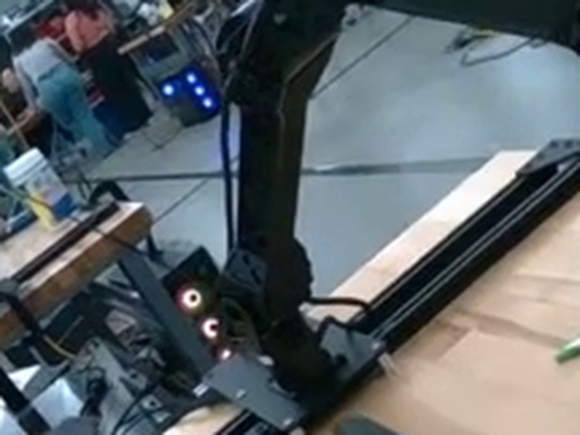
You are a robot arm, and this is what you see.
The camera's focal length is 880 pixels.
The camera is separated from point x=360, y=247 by 3.42 m.
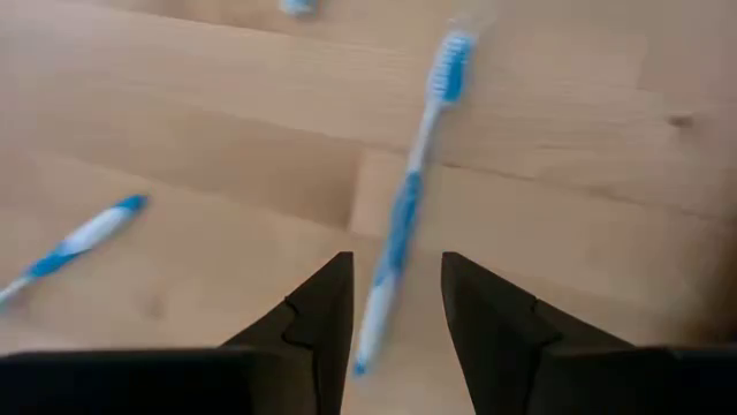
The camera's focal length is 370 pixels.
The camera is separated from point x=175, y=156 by 0.22 m.
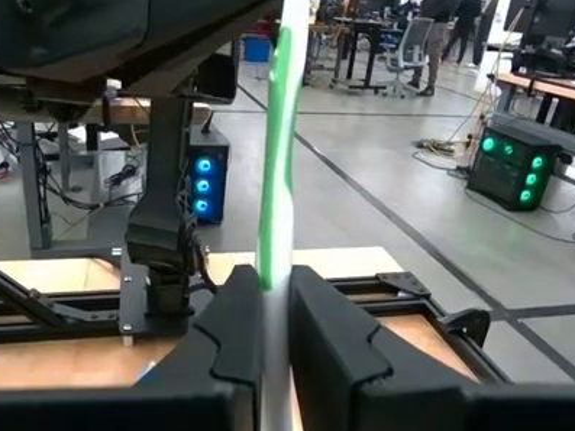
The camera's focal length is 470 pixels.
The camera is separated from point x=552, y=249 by 2.96 m.
